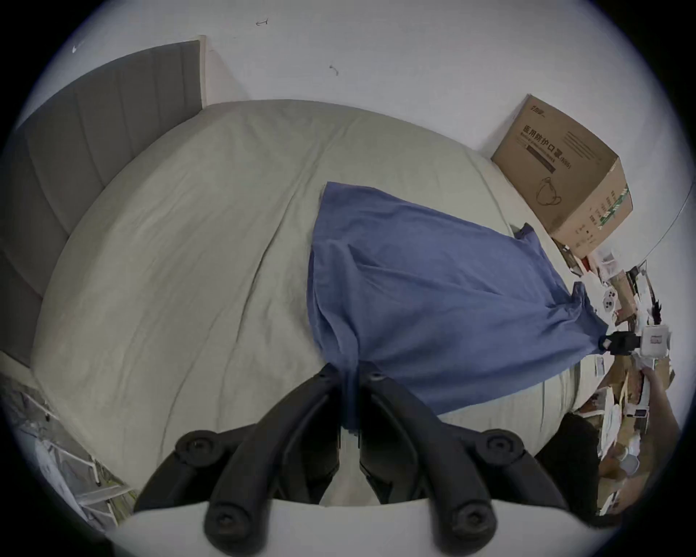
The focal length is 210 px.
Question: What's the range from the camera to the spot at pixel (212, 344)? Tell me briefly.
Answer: The spot at pixel (212, 344) sits 16.9 centimeters from the camera.

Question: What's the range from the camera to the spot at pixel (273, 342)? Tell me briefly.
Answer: The spot at pixel (273, 342) sits 18.5 centimeters from the camera.

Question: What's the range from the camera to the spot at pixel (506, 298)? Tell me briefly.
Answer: The spot at pixel (506, 298) sits 25.1 centimeters from the camera.

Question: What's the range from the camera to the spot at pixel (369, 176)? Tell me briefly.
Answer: The spot at pixel (369, 176) sits 37.0 centimeters from the camera.

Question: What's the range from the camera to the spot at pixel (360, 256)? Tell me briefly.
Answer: The spot at pixel (360, 256) sits 25.0 centimeters from the camera.

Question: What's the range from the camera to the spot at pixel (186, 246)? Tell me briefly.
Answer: The spot at pixel (186, 246) sits 21.4 centimeters from the camera.

